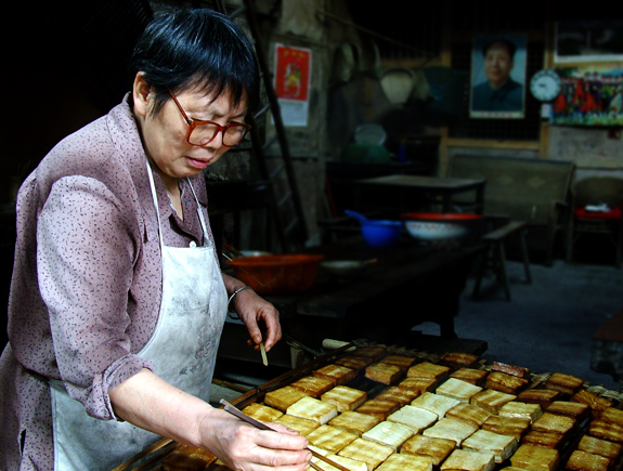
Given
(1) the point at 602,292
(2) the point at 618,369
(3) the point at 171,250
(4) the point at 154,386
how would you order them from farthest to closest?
1. (1) the point at 602,292
2. (2) the point at 618,369
3. (3) the point at 171,250
4. (4) the point at 154,386

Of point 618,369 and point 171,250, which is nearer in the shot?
point 171,250

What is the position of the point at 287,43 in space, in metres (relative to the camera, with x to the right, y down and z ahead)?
(-0.27, -2.19, 7.48)

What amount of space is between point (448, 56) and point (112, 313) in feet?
28.1

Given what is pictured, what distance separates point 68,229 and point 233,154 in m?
1.02

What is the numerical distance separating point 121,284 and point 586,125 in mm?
8552

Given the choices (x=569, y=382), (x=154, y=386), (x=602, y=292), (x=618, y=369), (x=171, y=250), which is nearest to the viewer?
(x=154, y=386)

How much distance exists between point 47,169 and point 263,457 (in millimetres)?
833

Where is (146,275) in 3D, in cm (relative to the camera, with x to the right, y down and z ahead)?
(-41, 10, 164)

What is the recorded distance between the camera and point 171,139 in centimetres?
159

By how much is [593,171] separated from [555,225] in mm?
1105

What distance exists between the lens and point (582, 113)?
8.73 metres

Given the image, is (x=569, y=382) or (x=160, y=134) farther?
(x=569, y=382)

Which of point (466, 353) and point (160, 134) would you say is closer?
point (160, 134)

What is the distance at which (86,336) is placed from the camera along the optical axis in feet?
4.60

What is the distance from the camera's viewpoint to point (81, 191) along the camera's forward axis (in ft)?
4.78

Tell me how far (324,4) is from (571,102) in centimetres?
356

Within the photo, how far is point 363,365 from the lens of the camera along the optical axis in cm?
225

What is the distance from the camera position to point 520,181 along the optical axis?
907 cm

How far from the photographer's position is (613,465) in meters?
1.69

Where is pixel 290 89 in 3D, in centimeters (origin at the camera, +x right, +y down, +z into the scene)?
(-24, -170, 763)

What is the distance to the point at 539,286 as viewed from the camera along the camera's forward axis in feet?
25.6

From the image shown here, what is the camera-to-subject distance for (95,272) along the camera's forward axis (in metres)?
1.43
